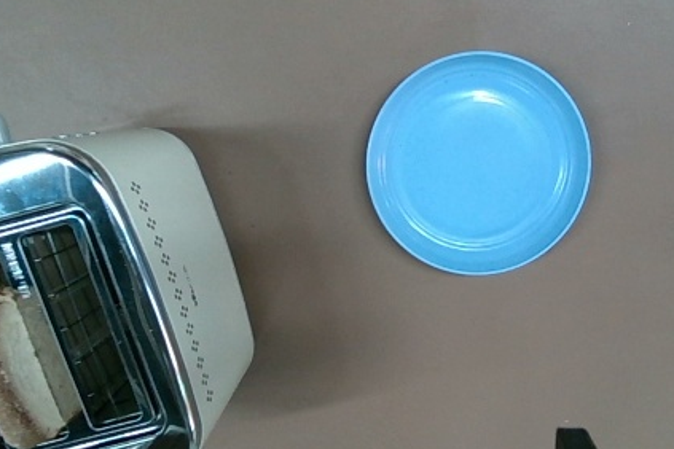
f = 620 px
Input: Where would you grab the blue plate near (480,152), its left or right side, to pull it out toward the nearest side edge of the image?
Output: Right.
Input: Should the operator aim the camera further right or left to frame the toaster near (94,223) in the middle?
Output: Left.
